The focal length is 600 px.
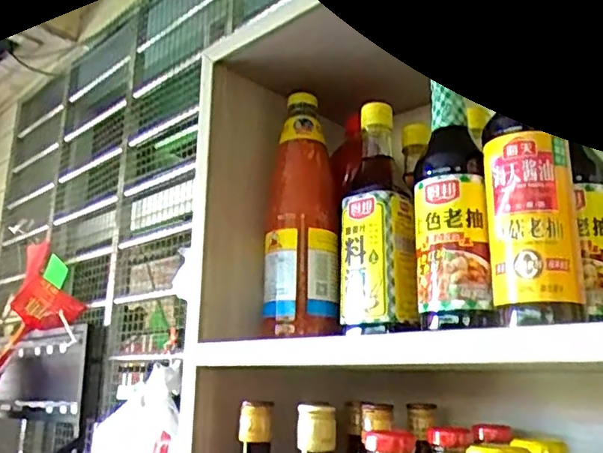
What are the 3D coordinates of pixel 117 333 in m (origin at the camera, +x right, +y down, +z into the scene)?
(-0.409, 0.238, 1.329)

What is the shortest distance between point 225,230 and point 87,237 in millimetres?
2196

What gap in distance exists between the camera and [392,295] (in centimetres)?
53.8

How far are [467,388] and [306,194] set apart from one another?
259 millimetres

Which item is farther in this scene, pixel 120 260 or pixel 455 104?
pixel 120 260

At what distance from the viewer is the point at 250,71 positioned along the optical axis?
27.08 inches

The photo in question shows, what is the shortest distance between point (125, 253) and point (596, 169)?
1.189 meters

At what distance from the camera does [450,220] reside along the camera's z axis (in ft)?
1.608

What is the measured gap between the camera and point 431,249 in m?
0.495

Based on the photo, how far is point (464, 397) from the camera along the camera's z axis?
1.983 feet

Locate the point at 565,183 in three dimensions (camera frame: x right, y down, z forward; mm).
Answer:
(201, -33, 455)

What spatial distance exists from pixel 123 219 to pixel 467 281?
4.085ft

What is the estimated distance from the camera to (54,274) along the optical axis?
1916 mm

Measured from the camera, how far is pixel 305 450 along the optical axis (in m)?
0.467

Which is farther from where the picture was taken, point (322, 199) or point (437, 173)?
point (322, 199)

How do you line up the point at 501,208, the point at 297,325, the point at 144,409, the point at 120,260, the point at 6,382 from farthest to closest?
the point at 6,382, the point at 120,260, the point at 144,409, the point at 297,325, the point at 501,208

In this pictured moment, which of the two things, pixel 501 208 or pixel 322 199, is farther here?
pixel 322 199

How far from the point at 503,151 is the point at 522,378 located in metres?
0.224

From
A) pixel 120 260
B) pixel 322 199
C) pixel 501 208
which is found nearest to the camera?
pixel 501 208

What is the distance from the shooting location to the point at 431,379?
2.055 feet

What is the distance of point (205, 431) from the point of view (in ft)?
1.773

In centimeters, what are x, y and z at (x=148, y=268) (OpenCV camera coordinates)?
(-37.7, 10.3, 147.1)

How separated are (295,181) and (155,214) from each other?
1694 mm
